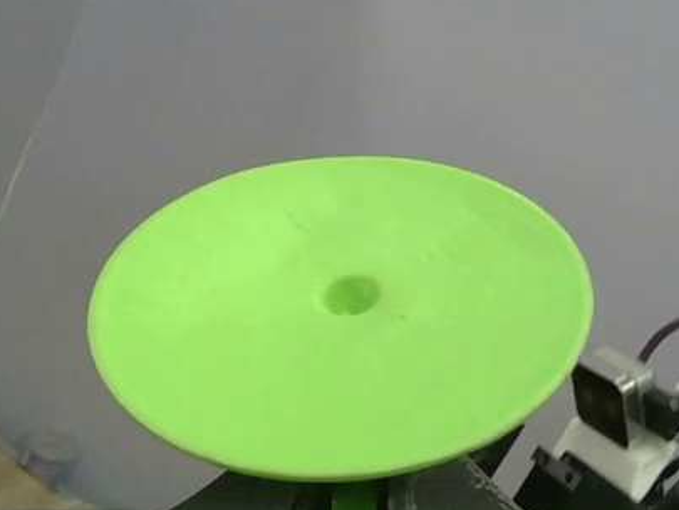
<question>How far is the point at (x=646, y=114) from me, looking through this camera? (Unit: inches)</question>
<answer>The depth is 25.9 in.</answer>
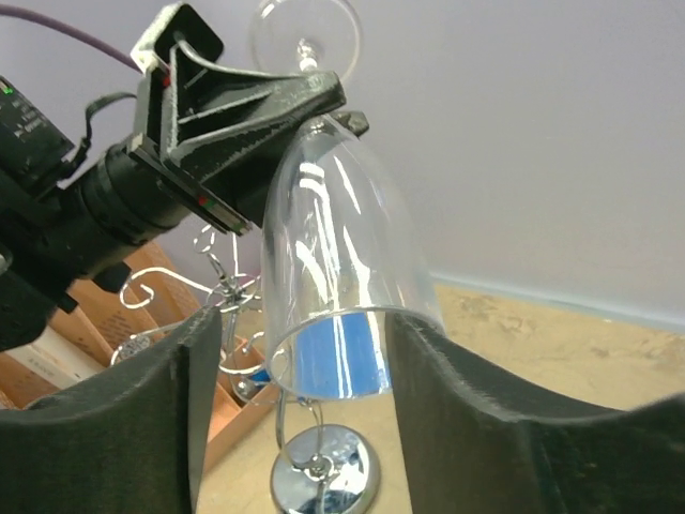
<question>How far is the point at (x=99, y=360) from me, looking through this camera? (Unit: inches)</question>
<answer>The depth is 29.6 in.</answer>
